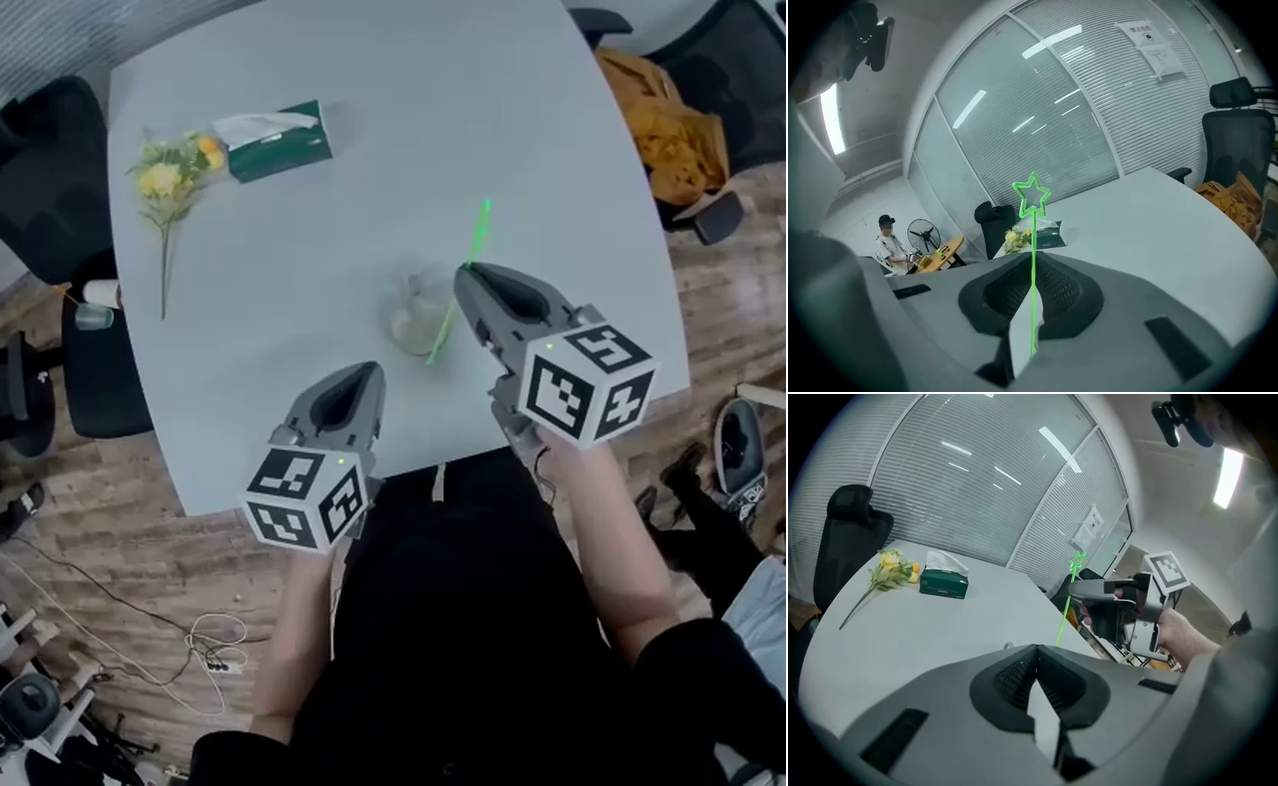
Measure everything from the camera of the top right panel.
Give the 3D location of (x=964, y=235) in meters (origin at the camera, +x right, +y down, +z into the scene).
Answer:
(-1.146, 0.653, 1.679)

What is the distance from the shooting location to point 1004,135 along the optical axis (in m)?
0.792

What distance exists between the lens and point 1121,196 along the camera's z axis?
1.597 ft

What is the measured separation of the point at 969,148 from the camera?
0.941 meters

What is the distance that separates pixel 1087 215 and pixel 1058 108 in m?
0.646

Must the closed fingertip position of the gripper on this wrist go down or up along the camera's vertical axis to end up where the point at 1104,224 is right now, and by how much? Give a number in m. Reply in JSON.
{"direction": "down", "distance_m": 0.061}

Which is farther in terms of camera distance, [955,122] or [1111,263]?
[955,122]

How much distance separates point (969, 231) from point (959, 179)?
2.789 feet

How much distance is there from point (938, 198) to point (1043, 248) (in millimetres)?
1875

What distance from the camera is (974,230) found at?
4.918ft

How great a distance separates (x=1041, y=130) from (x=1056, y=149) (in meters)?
0.160

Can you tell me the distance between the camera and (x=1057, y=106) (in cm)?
60.4

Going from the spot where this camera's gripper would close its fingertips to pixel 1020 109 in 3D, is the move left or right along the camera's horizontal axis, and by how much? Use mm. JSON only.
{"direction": "left", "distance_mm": 88}

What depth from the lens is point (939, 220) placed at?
6.132ft

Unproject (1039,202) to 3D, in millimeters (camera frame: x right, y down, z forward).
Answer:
(36, 56, 937)

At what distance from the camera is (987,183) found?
1.040 m

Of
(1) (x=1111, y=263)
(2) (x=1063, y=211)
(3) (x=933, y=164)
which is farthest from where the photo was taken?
(3) (x=933, y=164)

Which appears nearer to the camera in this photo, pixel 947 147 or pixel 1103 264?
pixel 1103 264

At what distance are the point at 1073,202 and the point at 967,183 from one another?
1061 mm

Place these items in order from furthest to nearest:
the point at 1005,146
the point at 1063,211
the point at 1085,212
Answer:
1. the point at 1005,146
2. the point at 1063,211
3. the point at 1085,212

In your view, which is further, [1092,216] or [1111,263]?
[1092,216]

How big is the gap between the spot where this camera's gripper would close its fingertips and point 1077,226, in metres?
0.438

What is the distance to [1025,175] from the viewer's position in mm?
877

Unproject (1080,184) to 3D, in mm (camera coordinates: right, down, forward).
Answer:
(322, -75, 767)

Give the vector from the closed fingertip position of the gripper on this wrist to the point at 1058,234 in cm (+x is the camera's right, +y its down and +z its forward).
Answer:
(9.7, 9.1, 30.4)

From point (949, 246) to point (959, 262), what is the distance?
33.8 centimetres

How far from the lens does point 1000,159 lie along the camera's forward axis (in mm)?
887
